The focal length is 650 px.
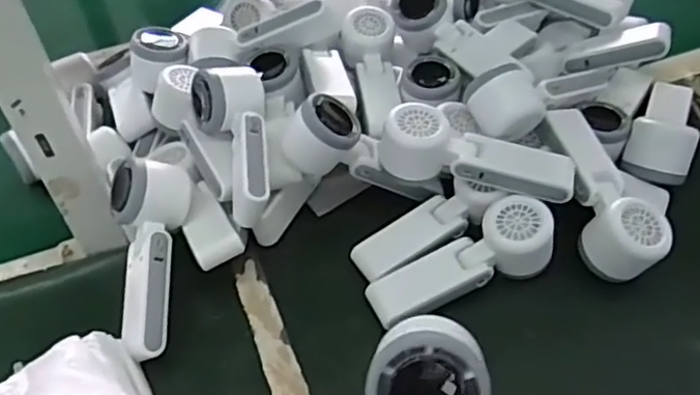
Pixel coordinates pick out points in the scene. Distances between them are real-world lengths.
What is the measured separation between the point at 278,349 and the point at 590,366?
259 mm

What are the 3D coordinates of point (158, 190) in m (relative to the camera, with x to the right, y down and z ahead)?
(-0.158, -0.006, 0.539)

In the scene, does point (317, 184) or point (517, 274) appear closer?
point (517, 274)

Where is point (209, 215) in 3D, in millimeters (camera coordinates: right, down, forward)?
(-122, 15, 566)

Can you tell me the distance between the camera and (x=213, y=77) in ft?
1.927

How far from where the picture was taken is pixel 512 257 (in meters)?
0.545

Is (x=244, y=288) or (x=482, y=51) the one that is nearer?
(x=244, y=288)

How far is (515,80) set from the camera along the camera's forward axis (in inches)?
22.76

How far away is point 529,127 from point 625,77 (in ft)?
0.656

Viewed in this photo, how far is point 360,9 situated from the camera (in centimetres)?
69.7

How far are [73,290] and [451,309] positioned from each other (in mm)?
344

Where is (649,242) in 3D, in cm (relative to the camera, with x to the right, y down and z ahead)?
(24.2, 3.6, 52.5)

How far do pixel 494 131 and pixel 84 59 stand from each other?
0.504m

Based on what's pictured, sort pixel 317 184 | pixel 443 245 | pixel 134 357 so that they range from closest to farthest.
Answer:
pixel 134 357
pixel 443 245
pixel 317 184

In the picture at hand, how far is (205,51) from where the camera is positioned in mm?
691

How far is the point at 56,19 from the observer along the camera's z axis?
1.058 meters

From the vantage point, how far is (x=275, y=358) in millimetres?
528

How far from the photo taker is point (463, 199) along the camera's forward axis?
0.585m

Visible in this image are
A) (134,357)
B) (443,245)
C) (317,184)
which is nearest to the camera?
(134,357)

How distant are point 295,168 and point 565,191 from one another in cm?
23.4

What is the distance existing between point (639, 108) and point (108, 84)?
581 millimetres

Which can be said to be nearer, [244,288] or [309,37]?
[244,288]

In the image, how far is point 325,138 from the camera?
1.855 ft
